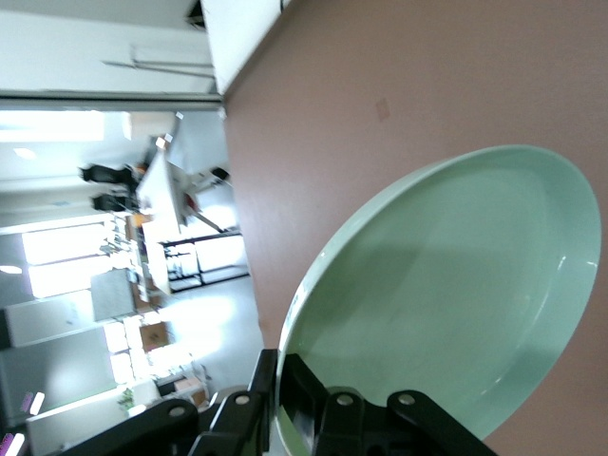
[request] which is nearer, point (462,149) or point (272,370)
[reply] point (272,370)
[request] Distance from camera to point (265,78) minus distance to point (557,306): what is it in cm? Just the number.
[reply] 60.4
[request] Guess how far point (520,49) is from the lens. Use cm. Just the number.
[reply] 35.5
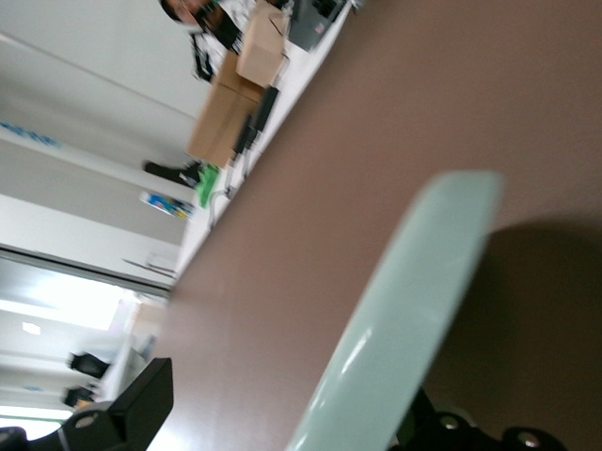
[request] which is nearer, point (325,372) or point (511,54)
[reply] point (325,372)
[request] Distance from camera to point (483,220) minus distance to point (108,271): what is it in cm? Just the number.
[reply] -112.6
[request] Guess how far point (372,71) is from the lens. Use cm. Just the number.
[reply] 42.3
